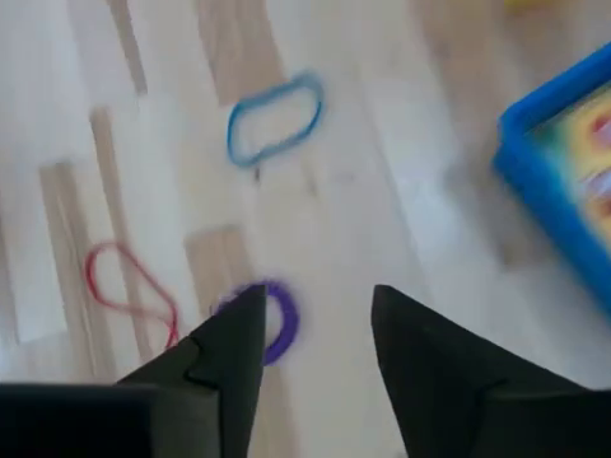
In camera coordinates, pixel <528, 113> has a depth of 8.1 inches.
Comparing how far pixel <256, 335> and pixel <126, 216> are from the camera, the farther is pixel <126, 216>.
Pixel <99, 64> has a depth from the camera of 11.1 inches.
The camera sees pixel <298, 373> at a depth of 9.7 inches.
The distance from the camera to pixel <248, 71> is 10.8 inches.
